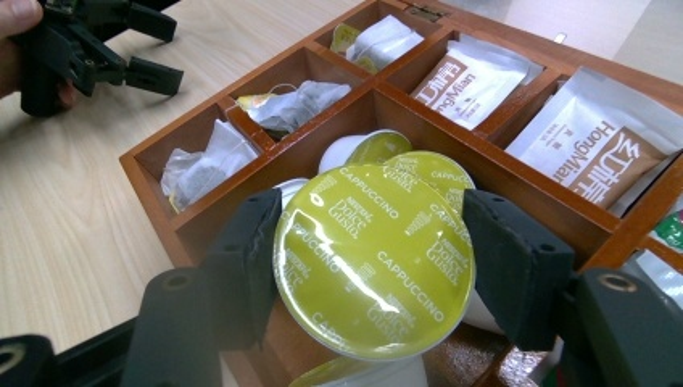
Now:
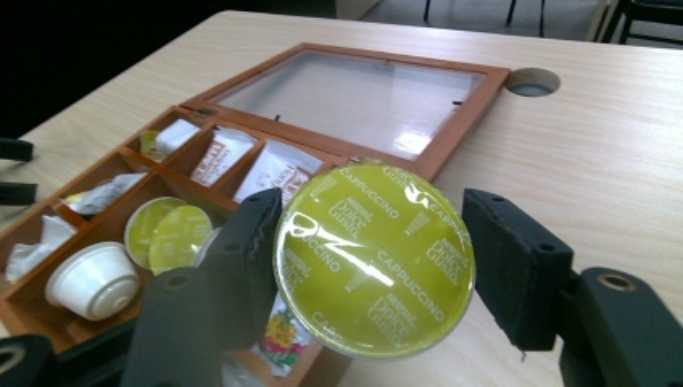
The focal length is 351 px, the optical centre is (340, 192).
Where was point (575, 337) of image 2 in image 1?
on the gripper
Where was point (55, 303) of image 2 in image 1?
hidden
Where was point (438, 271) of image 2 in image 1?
moved
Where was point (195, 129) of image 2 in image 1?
[413, 35]
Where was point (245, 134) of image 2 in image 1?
[516, 55]
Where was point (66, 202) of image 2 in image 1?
[241, 105]
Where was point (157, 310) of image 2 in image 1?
on the gripper
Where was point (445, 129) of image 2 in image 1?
out of view
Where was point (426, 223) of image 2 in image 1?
moved
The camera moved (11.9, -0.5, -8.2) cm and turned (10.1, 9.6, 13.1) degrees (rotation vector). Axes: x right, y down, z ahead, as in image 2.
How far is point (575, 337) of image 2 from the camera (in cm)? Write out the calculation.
Match in image 1: it moves with the camera, so can't triangulate
Depth ~ 6.5 cm
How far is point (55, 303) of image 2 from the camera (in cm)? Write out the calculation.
Match in image 1: hidden, so can't triangulate
Depth ~ 22.9 cm
